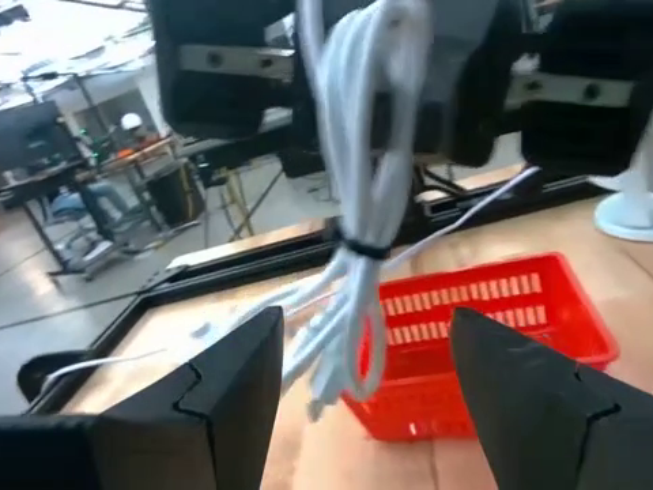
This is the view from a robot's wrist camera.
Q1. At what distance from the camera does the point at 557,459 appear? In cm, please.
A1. 6.5 cm

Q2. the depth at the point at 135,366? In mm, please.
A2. 594 mm

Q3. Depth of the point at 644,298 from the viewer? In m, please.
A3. 0.423 m

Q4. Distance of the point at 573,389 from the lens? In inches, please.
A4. 2.5 in

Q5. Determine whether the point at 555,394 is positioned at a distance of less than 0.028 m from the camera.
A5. no

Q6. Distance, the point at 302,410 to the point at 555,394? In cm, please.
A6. 39.1 cm

